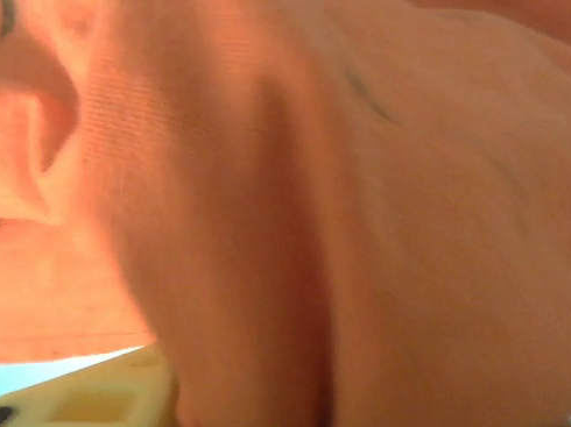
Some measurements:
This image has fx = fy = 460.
Figure out whether point 198,407 or point 533,9 is nearer the camera. point 198,407
At what distance from the camera does point 44,419 appear? 6.1 cm
From the camera's viewpoint, is point 14,382 closer in than point 561,27? Yes or no? no
For this image, is point 175,337 less than 3 cm away from the camera? Yes or no? no
Please determine how far apart point 561,27 and point 65,419 are. 19.4 cm
Any idea how far point 175,337 is from point 198,407? 1.0 cm
Compute the depth of point 65,419 in camera coordinates. 6.6 cm
